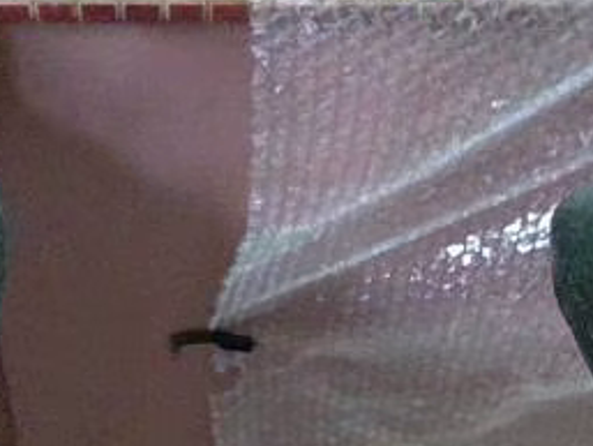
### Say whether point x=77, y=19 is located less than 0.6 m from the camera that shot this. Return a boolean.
True

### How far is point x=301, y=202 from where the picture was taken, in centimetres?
Estimated at 47.1 cm.

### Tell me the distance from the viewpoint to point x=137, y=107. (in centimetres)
It's 49.8 cm away.

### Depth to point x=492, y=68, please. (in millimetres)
Roughly 434 mm from the viewpoint.

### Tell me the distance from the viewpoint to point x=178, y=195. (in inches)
About 21.1 in from the camera.

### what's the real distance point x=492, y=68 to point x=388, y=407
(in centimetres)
About 30.5 cm.

